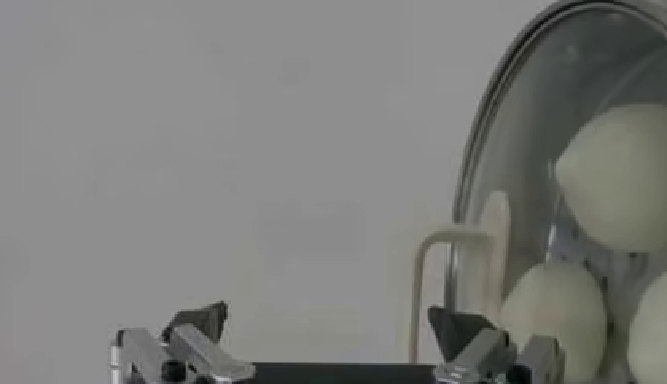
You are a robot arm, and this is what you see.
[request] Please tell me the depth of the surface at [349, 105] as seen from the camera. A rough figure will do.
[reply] Looks like 519 millimetres.
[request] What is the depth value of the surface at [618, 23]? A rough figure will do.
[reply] Its depth is about 232 millimetres.
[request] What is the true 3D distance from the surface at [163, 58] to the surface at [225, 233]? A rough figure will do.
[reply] They're about 182 millimetres apart.
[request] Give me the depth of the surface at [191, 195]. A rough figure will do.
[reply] Approximately 512 millimetres.
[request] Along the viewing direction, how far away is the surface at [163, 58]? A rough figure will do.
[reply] 503 millimetres or so.
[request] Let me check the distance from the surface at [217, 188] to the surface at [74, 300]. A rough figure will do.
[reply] Estimated: 177 millimetres.
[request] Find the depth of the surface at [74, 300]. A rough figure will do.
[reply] About 501 millimetres.
